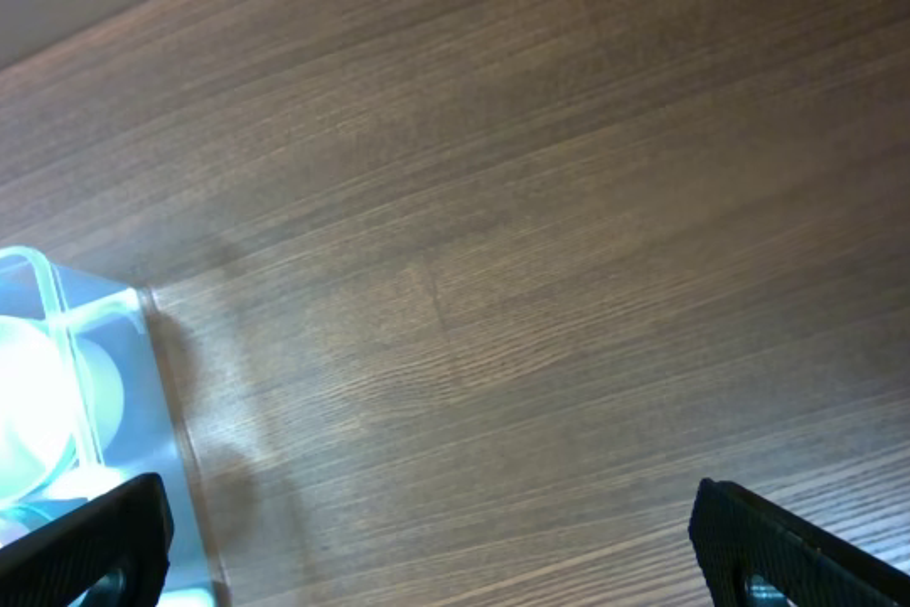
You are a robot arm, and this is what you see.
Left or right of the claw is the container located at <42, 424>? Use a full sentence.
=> To reach the container located at <42, 424>, the hand has to go left.
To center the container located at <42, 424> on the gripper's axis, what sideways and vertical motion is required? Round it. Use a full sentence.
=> The sideways and vertical offset from the gripper's axis to the container located at <42, 424> is 29 centimeters left and 17 centimeters down.
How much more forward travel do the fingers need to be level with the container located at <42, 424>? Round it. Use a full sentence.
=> Moving straight along its axis, the tool tip reaches the level of the container located at <42, 424> after 24 centimeters.
